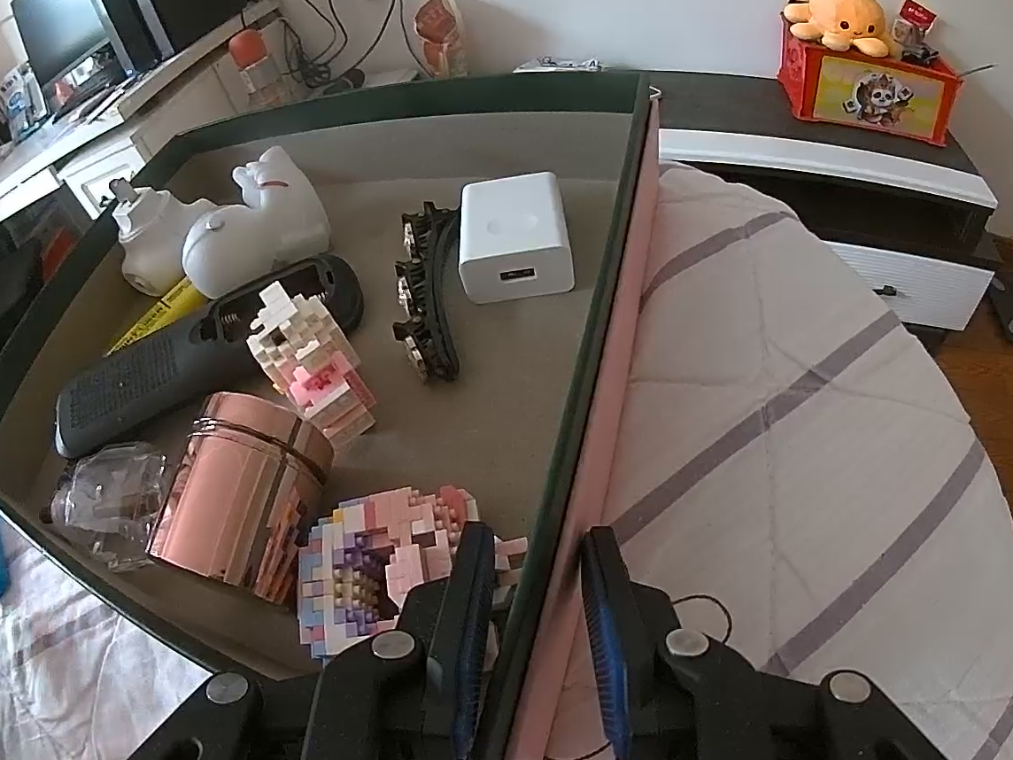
- If this photo were mirrored left to right, would the black remote end up on the right half?
- yes
- If a ripple spread out evenly in all directions from the camera, which object would it pass first, the yellow plush or the white charger?
- the white charger
- If you cut out the white charger and the black remote and pasted them in a row reversing their left-to-right order, which would be leftmost, the black remote or the white charger?
- the white charger
- Suppose a tracker confused the two and placed the yellow plush at the white charger's location. In the image, is its error toward the left or right?
- left
